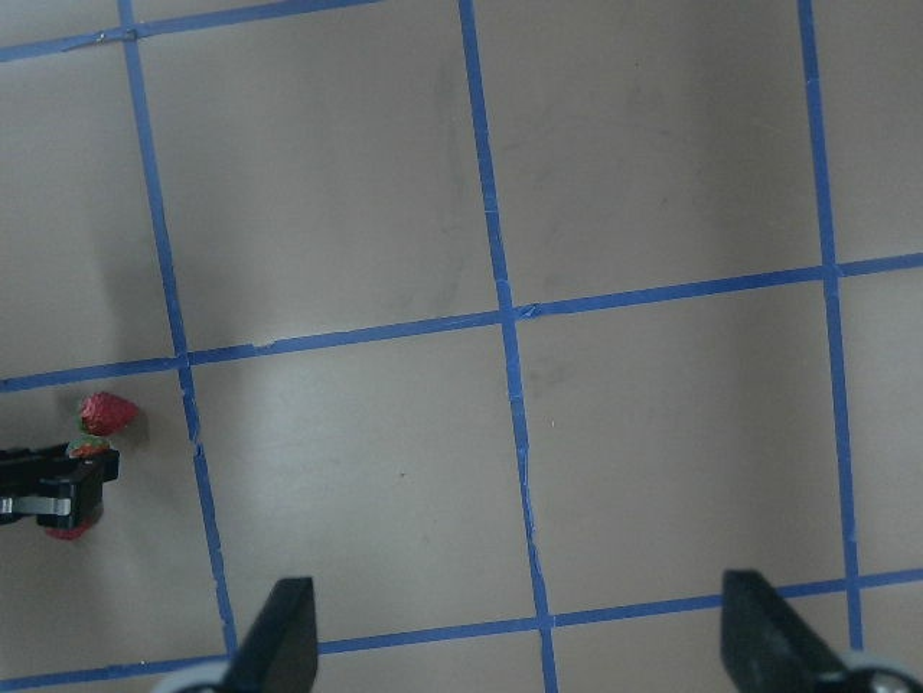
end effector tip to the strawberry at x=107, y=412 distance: 16.5 in.
